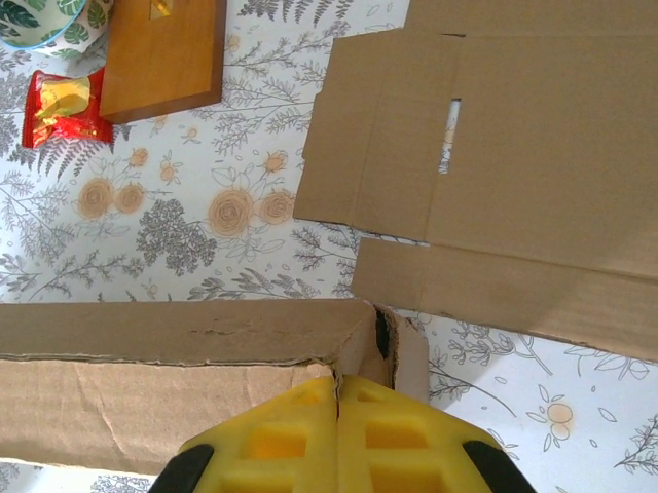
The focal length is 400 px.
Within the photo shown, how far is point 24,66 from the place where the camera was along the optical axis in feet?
1.462

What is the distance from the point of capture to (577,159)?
25.8cm

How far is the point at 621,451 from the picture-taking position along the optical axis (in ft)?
0.723

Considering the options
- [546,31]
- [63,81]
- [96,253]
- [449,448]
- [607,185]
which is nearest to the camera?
[449,448]

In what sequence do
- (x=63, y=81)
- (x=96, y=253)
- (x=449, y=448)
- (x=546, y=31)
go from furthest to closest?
(x=63, y=81)
(x=96, y=253)
(x=546, y=31)
(x=449, y=448)

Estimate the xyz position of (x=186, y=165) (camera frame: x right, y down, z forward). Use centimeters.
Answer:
(-12.7, -7.0, 35.0)

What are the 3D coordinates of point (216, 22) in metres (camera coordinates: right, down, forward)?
(-0.104, -0.201, 0.356)

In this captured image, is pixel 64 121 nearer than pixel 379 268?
No

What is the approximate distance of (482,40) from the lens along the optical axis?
0.967ft

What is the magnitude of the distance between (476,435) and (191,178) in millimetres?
328

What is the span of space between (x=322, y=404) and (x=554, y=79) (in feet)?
0.950

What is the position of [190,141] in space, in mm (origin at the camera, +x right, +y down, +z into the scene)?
(-125, -93, 354)

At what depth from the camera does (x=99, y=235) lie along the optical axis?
36.1 cm

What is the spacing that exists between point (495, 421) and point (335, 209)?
17.4 centimetres

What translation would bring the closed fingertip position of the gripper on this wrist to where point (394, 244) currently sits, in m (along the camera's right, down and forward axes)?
(0.042, -0.036, 0.187)

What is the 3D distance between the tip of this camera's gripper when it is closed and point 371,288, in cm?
18.7

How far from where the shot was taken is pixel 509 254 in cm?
25.7

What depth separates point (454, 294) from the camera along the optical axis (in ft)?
0.857

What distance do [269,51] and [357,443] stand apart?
1.167 feet

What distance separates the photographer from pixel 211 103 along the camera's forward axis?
0.355 metres

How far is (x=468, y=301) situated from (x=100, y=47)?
1.433 ft

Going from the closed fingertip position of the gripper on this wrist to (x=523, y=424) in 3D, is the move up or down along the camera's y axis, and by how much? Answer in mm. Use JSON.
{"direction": "down", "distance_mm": 71}

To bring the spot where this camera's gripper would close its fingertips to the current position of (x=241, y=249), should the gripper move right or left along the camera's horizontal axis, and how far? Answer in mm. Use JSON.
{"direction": "left", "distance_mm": 73}

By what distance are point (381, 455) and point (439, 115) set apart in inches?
10.76

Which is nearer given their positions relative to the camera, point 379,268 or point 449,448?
point 449,448

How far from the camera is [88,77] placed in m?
0.379

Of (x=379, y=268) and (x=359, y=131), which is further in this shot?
(x=359, y=131)
